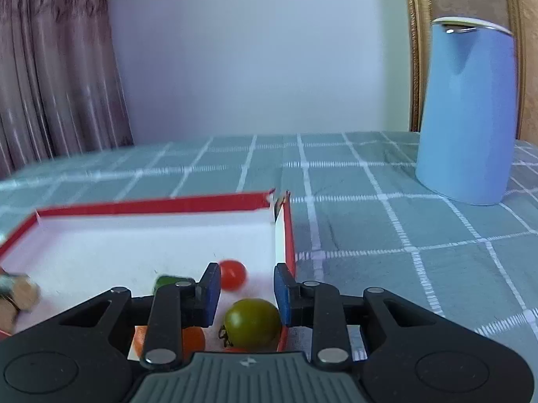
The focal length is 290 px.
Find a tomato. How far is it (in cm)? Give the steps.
Position in the image: (231, 270)
Endpoints: (232, 260), (234, 290)
Apparent size = sqrt((234 - 232)**2 + (290 - 260)**2) = 30 px
True size ~ 2.3 cm
Depth = focal length * true size / apparent size = 290 * 2.3 / 30 = 22.2 cm
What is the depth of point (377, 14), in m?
0.746
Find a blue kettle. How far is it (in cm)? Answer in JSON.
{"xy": [469, 111], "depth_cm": 26.0}
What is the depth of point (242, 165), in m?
0.459
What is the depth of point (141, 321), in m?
0.087
